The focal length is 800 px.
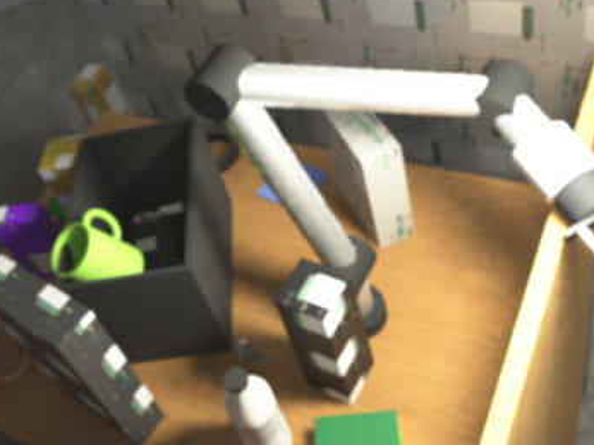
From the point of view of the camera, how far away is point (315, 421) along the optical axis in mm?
1099

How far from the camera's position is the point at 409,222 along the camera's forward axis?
1.27m

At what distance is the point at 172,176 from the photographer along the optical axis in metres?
1.35

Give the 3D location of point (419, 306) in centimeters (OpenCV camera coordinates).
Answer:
(17.8, 12.2, 121.7)

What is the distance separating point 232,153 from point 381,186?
370mm

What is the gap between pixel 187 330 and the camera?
118.0cm

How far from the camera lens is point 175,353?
1228 mm

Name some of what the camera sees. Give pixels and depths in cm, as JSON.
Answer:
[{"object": "box", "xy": [69, 349], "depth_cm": 95.3}, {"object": "sponge", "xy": [359, 444], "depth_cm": 106.9}, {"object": "bottle", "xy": [256, 416], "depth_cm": 101.4}]

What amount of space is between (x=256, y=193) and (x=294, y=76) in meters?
0.52

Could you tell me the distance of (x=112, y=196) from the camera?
1.36 metres

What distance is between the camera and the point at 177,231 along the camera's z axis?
1355 mm

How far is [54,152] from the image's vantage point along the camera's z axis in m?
1.28

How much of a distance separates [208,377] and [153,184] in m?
0.35

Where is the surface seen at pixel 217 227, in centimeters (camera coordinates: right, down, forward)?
(-12.7, 0.8, 126.3)

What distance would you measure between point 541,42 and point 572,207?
407mm
